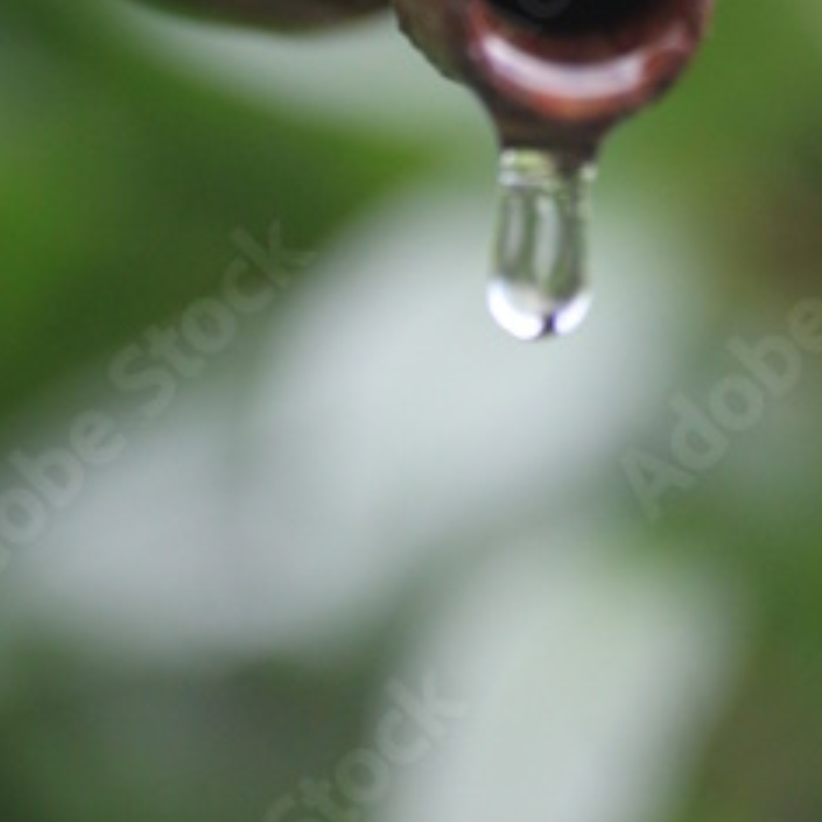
**Question:** depth from camera for the droplet hanging from spout
In centimetres, please. Format: JSON
**Answer:** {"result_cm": 24.8}

**Question:** How wide does the droplet hanging from spout measure (centimetres)? Format: JSON
**Answer:** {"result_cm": 0.5}

**Question:** Compute the real length of the droplet hanging from spout. In centimetres, please. Format: JSON
**Answer:** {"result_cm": 1.0}

